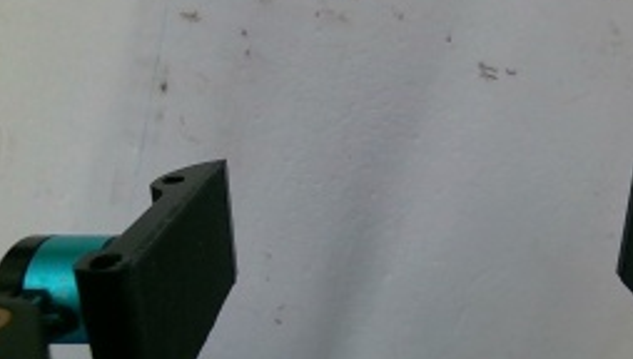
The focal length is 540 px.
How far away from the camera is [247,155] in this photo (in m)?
0.243

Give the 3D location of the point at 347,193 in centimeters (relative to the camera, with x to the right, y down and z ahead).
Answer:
(1.5, 0.6, 24.0)

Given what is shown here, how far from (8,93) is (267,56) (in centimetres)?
11.6

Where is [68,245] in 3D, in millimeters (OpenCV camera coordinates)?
(-37, 10, 87)

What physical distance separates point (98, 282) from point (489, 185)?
190 mm

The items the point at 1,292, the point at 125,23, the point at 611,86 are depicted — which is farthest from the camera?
the point at 125,23

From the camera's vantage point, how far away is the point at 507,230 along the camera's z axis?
23.3cm

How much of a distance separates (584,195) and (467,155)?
0.181 ft

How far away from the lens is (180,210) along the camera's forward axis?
0.088m

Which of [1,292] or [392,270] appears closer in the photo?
[1,292]

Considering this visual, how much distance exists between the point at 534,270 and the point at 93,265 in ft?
0.679

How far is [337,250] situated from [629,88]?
0.474 feet

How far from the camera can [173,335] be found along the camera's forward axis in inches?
3.26

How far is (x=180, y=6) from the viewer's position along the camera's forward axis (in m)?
0.236

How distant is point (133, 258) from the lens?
0.073m

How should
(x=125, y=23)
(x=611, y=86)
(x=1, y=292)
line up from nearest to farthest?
(x=1, y=292) < (x=611, y=86) < (x=125, y=23)

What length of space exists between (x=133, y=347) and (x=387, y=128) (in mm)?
173

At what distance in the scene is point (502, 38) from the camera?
219 millimetres

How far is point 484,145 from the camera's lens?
22.8 centimetres

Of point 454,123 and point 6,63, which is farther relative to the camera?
point 6,63

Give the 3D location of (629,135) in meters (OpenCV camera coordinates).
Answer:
(0.135, -0.019, 0.218)

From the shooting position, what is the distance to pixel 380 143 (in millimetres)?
234

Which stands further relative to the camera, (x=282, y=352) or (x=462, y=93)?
(x=282, y=352)
